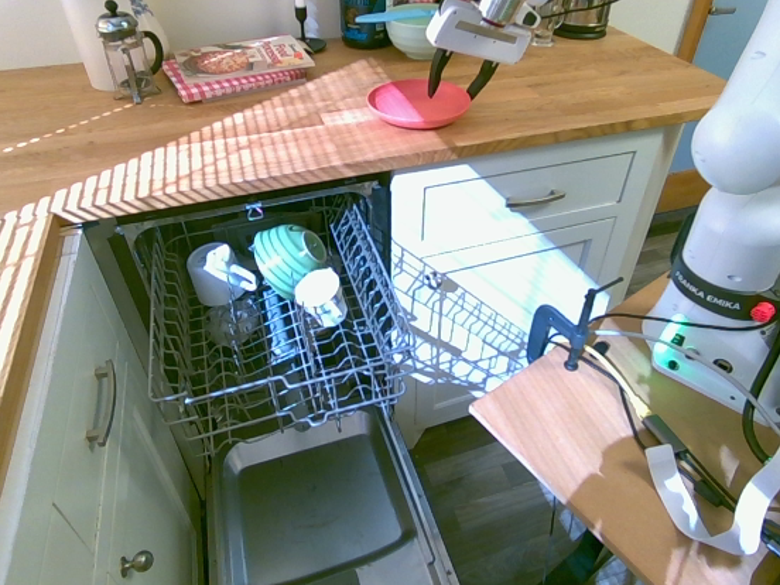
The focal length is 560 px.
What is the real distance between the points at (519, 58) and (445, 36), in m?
0.172
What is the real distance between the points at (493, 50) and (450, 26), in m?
0.111
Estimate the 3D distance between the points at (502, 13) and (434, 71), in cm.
15.3
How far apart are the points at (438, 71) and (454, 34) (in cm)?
7.2
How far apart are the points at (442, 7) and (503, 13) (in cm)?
10.2
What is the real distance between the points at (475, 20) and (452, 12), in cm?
5.0
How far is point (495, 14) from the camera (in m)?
0.923
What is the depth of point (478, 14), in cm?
93.5
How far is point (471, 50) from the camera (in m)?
0.979
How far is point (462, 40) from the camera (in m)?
0.958
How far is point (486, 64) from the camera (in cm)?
103.0
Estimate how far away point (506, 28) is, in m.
0.973
